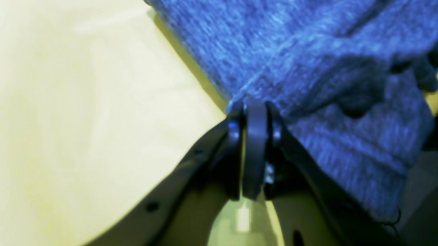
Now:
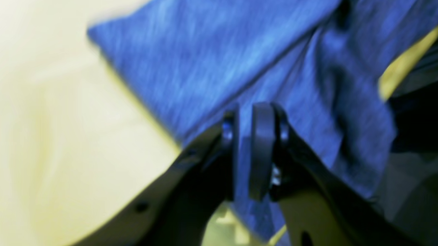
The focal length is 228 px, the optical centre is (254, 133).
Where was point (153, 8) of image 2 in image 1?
out of view
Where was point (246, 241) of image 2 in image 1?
hidden
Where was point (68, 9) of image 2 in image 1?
out of view
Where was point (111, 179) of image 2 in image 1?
[160, 143]
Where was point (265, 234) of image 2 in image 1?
hidden
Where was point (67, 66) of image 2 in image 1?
[117, 17]
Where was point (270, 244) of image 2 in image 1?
hidden
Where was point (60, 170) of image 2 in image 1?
[107, 130]
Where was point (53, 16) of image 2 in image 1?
out of view
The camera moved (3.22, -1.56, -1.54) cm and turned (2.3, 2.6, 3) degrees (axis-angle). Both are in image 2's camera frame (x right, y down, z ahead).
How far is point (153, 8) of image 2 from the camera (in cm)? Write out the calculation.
Match in image 1: out of view, so can't triangulate
Estimated depth ≈ 15.6 cm
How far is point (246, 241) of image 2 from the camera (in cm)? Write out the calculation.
Match in image 1: hidden, so can't triangulate
Estimated depth ≈ 16.8 cm
